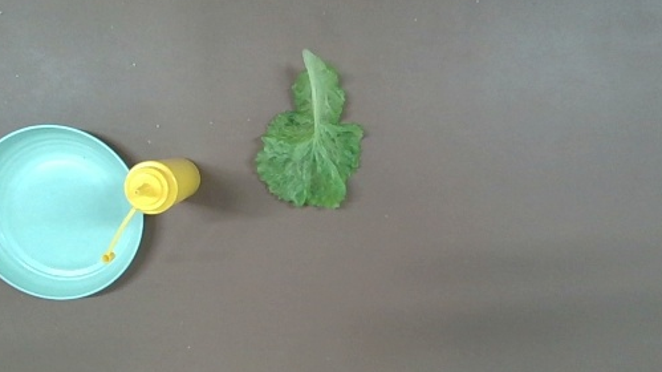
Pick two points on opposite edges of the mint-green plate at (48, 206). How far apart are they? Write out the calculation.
Actual size: about 19.8 cm
Opposite edges: (26, 127), (78, 296)
Size in the image = sqrt((78 - 26)^2 + (296 - 127)^2) = 177 px
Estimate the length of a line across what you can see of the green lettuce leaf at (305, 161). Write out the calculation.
Actual size: about 13.9 cm
Opposite edges: (287, 201), (340, 89)
Size in the image = sqrt((340 - 287)^2 + (201 - 89)^2) = 124 px
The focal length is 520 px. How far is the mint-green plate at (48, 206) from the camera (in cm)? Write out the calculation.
Depth = focal length * actual size / size in the image = 520 * 19.8 / 177 = 58.2 cm
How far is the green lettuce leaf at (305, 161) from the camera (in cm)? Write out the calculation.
Depth = focal length * actual size / size in the image = 520 * 13.9 / 124 = 58.3 cm
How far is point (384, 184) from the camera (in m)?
0.603
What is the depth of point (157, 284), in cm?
61.6
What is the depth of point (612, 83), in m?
0.590
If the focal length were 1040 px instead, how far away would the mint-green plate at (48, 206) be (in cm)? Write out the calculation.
Depth = focal length * actual size / size in the image = 1040 * 19.8 / 177 = 116.3 cm
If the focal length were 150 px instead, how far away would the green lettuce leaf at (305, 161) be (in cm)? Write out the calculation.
Depth = focal length * actual size / size in the image = 150 * 13.9 / 124 = 16.8 cm
